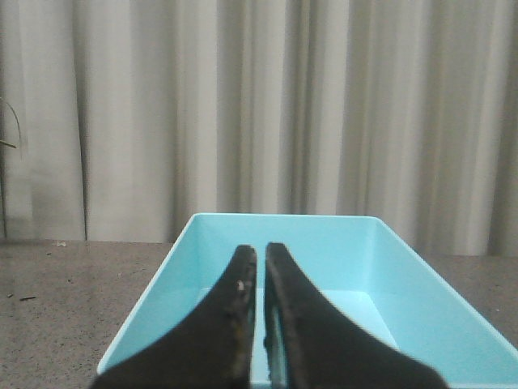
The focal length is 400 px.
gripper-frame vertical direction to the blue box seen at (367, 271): down
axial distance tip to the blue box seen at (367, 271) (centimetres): 34.0
